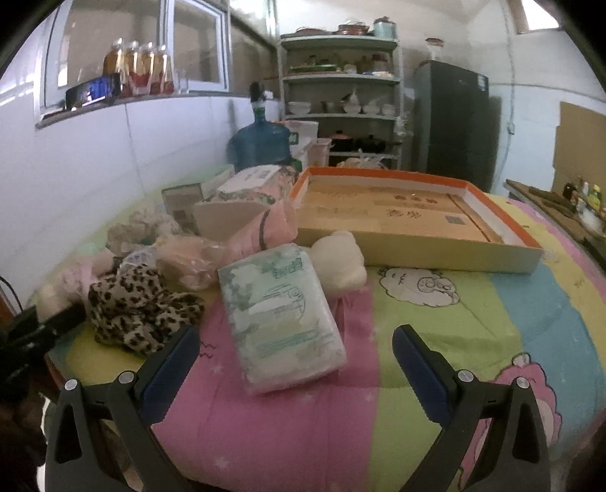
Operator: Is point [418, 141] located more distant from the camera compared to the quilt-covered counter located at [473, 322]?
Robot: Yes
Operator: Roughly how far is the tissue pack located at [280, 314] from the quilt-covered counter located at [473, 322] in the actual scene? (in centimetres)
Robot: Roughly 15cm
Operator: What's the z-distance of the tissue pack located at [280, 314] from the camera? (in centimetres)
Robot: Roughly 12cm
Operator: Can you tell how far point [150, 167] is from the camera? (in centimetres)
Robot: Roughly 51cm
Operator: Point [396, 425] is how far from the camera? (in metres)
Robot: Roughly 0.09m
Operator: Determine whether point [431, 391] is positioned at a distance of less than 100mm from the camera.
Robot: Yes
